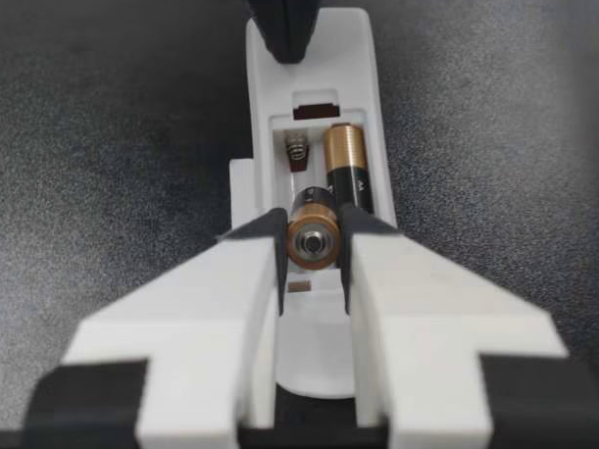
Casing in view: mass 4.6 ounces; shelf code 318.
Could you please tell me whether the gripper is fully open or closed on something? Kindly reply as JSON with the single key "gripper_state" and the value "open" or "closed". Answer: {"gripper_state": "closed"}
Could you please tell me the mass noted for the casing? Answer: 4.6 ounces
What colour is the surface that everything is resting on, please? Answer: Dark grey
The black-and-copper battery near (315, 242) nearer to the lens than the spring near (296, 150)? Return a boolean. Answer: True
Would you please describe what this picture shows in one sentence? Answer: A gripper with white and black fingers holds a black-and-copper battery over a white battery compartment that already has another battery in it, all on a dark grey surface.
